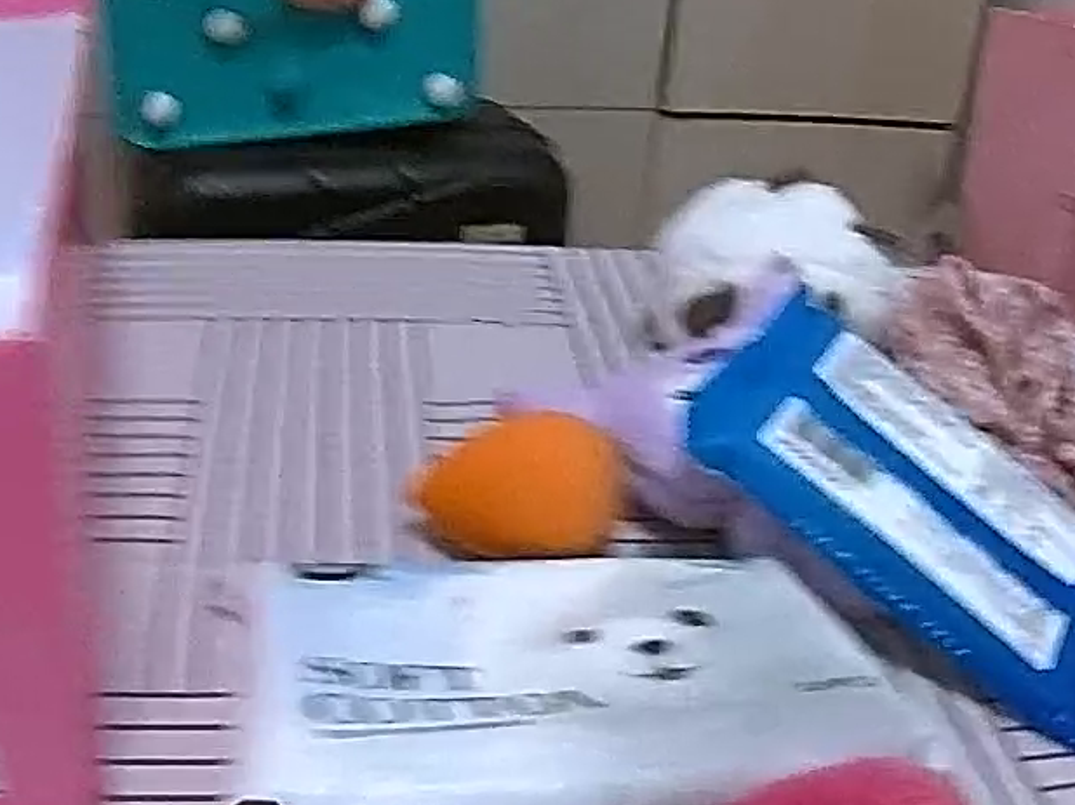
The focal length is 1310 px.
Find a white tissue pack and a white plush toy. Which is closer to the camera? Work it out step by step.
White tissue pack: pixel (585, 701), depth ≈ 25.3 cm
White plush toy: pixel (776, 249), depth ≈ 40.2 cm
Depths: 25.3 < 40.2
Closer: white tissue pack
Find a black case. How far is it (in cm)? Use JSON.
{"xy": [359, 179], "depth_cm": 96.9}
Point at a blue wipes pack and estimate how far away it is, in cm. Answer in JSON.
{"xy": [924, 527], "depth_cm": 31.7}
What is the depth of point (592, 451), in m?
0.323
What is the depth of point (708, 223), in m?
0.413
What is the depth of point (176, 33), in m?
0.891
